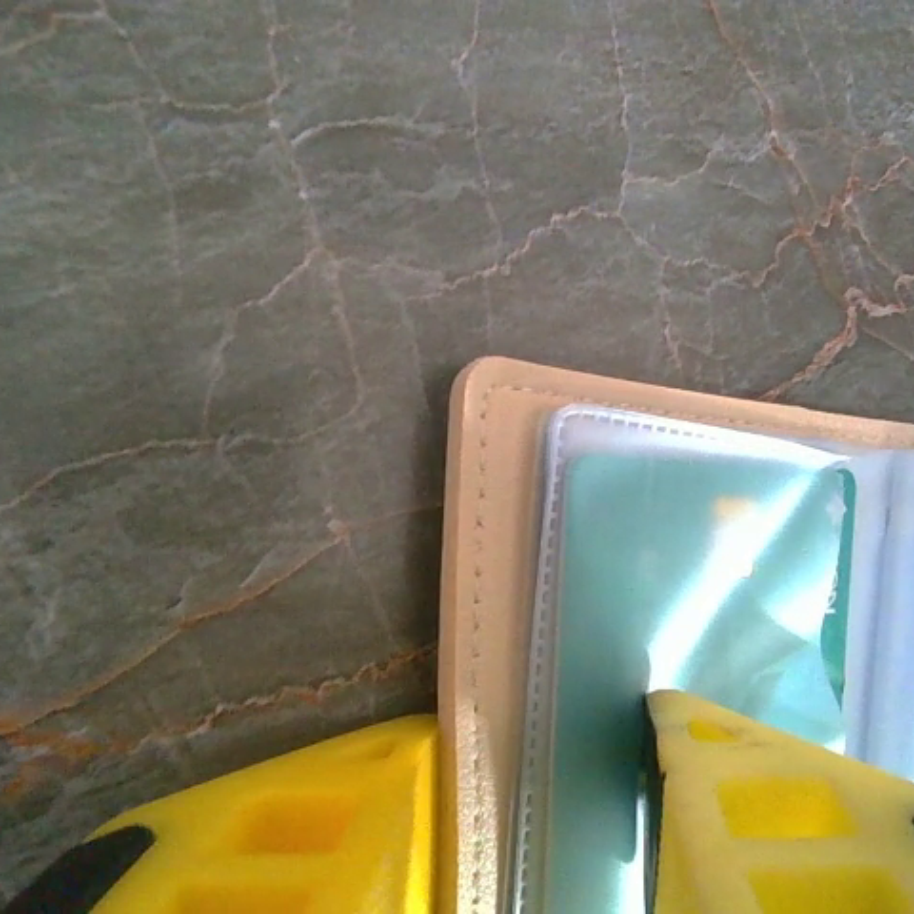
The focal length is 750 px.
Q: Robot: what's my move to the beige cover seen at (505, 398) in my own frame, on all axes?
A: Left 0.6 centimetres, then up 3.9 centimetres, then forward 1.4 centimetres
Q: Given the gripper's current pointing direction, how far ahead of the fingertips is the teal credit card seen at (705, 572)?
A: 1.5 centimetres
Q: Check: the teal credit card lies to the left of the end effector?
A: No
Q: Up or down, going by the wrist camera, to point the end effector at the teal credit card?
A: Up
